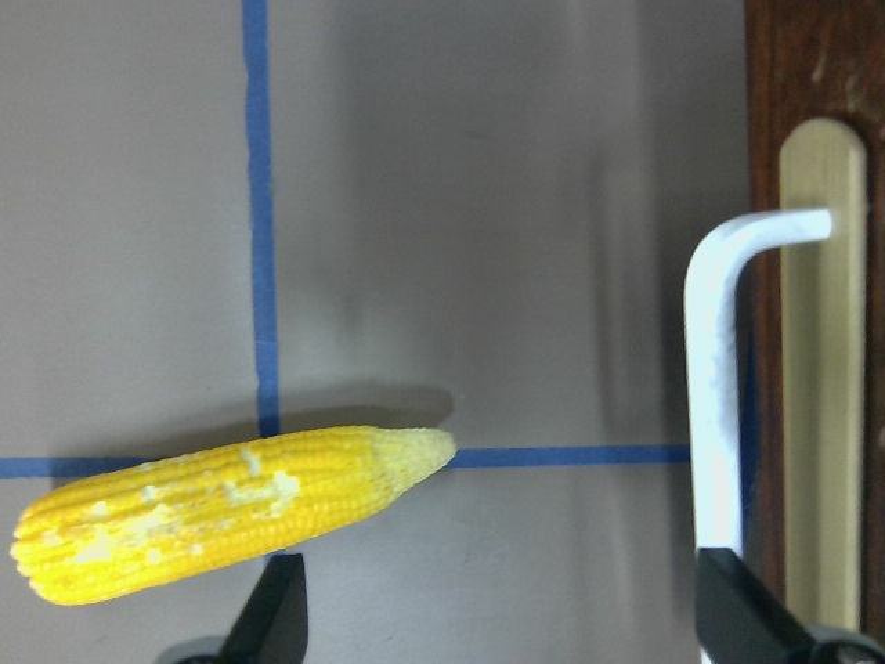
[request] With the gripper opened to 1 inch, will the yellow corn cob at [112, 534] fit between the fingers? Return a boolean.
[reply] False
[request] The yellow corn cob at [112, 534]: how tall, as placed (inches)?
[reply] 1.9 inches.
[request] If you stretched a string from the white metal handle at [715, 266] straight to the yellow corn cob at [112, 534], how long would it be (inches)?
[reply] 9.6 inches.
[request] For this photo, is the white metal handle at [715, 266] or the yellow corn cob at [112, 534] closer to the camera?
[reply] The white metal handle.
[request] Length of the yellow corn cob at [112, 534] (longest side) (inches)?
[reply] 7.2 inches.
